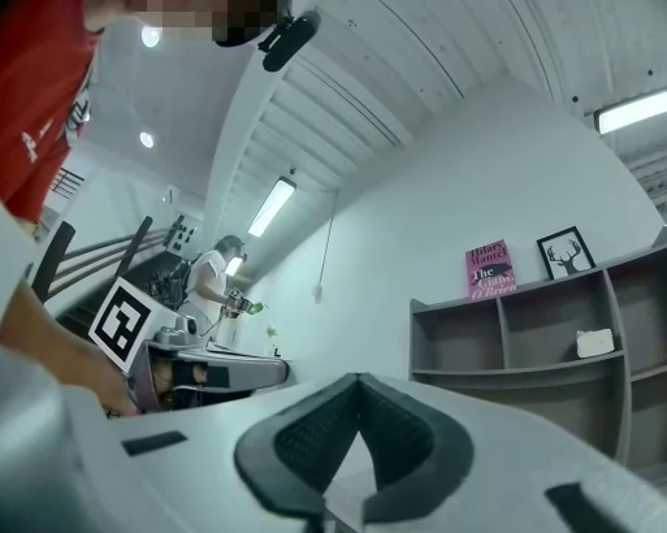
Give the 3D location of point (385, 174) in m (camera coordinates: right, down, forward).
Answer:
(0.434, -0.800, 1.584)

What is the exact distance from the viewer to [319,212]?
8.545 ft

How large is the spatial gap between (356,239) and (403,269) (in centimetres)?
61.0

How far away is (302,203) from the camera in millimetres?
2755

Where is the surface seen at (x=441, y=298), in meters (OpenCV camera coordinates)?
(0.453, 0.132, 0.744)

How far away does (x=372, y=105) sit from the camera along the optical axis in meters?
1.27

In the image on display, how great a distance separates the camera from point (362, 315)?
1.14 m

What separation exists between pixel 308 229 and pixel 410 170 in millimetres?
1626

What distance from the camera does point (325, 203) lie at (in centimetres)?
254.1

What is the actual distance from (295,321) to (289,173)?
177.2 centimetres

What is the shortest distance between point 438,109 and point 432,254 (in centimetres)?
140.9

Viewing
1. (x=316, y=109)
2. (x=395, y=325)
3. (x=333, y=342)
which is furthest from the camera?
(x=316, y=109)

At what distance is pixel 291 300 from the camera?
2.15m

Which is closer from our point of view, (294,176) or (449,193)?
(449,193)

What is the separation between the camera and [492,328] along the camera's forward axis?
1.696ft

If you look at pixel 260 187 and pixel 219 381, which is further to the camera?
pixel 260 187

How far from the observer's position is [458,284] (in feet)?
2.31

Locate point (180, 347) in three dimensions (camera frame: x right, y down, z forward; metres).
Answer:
(-0.139, 0.069, 0.147)

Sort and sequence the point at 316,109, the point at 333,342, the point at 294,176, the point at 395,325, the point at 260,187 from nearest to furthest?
the point at 395,325, the point at 333,342, the point at 316,109, the point at 294,176, the point at 260,187

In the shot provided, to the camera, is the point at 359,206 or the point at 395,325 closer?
the point at 395,325

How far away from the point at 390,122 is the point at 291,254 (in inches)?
81.04

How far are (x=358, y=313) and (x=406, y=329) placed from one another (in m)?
0.38

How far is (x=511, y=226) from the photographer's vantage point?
581mm
